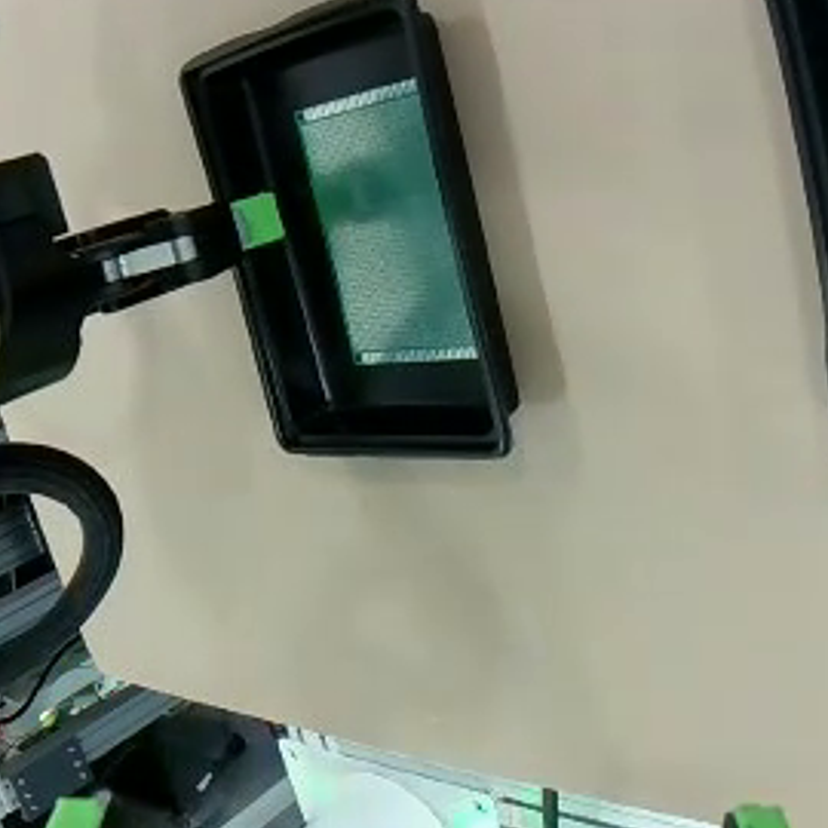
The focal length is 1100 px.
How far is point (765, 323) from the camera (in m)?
0.37
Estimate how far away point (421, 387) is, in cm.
48.6
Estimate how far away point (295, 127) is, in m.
0.47
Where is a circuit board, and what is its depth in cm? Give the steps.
Position in the image: (391, 219)
Edge pixels: (355, 98), (416, 364)
Size in pixels = √((416 - 355)² + (364 - 98)²) = 273 px
Real size ≈ 12.0 cm
Distance = focal length × real size / size in pixels = 1100 × 12.0 / 273 = 48.4 cm
